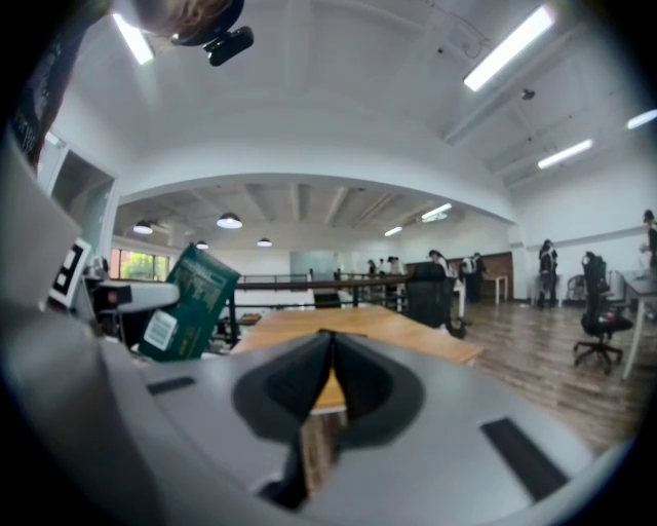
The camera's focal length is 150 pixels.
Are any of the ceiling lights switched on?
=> Yes, several are.
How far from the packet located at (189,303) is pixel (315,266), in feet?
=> 24.6
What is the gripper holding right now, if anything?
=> The gripper doesn't appear to be holding anything.
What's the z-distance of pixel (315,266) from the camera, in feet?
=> 25.0
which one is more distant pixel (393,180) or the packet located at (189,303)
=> pixel (393,180)
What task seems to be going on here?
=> It isn't clear from this one photo, though a gripper is positioned by a wooden table in a large indoor workspace.
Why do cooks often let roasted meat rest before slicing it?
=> So it keeps more of its juices.
